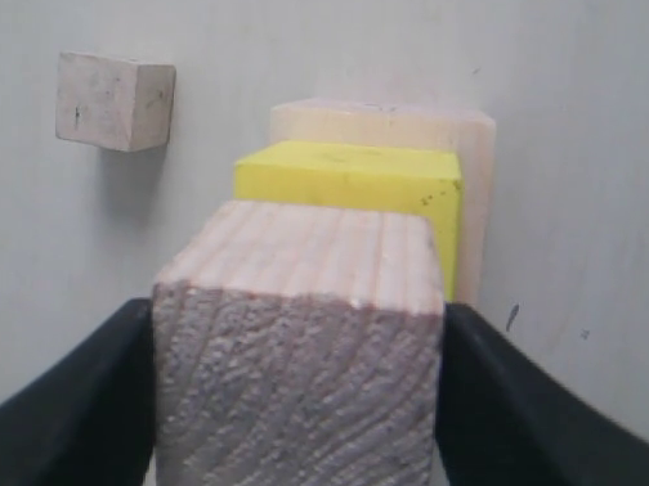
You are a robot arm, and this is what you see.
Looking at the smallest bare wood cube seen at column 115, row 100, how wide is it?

5.3 centimetres

